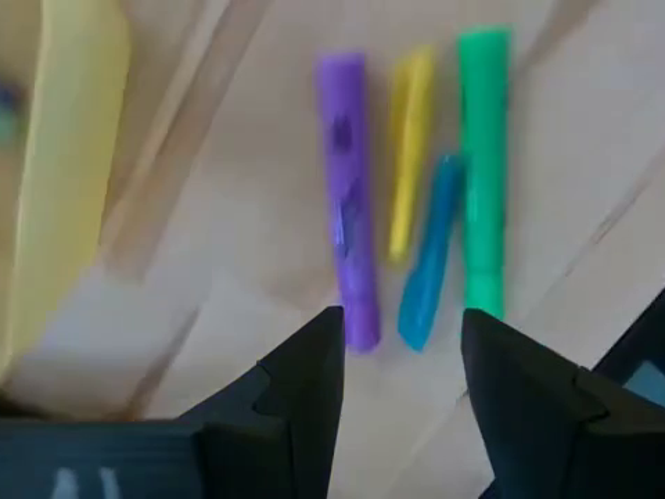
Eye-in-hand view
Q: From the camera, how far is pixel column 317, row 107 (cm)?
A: The depth is 17.6 cm.
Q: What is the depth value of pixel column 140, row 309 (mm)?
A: About 208 mm.
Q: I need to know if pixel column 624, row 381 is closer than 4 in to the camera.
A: No.
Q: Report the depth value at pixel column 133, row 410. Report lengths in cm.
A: 22.9 cm, roughly.
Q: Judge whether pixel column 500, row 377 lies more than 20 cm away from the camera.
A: No.
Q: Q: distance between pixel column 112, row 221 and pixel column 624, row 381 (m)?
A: Around 0.264 m.
